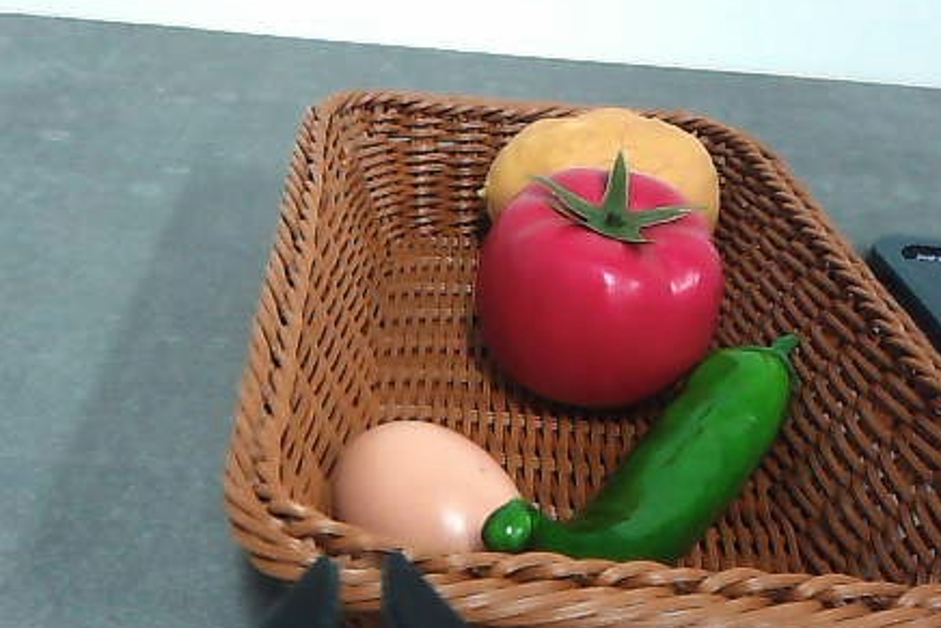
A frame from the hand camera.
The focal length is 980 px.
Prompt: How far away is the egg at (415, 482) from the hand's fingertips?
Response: Roughly 12.3 cm.

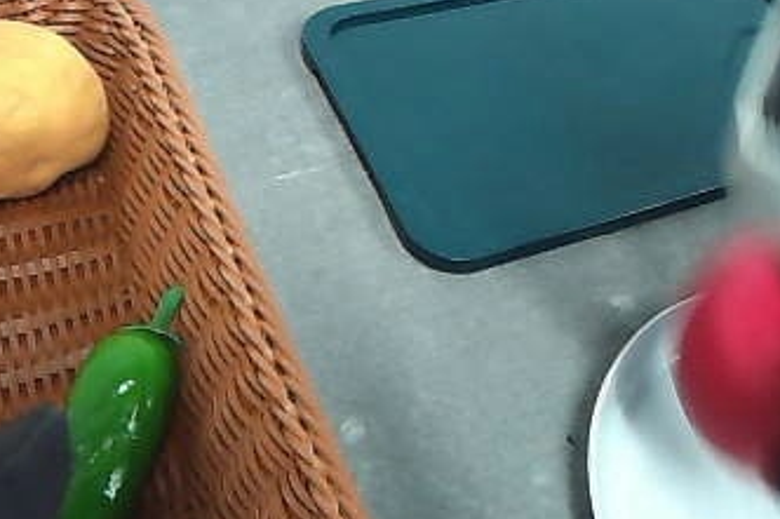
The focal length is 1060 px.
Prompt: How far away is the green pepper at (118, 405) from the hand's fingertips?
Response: Roughly 23.8 cm.

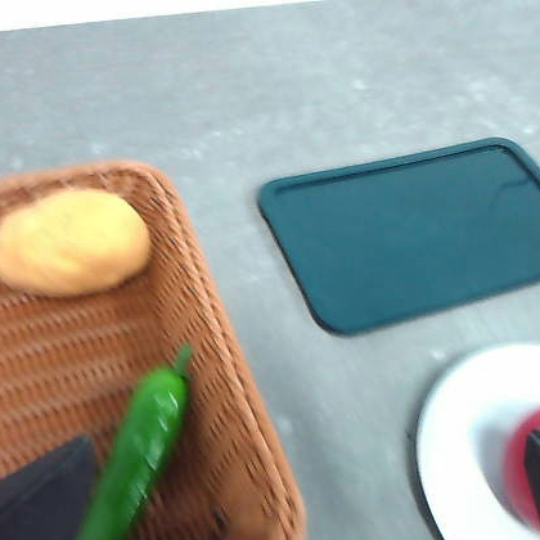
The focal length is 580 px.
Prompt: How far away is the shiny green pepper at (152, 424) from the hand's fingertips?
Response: Roughly 21.6 cm.

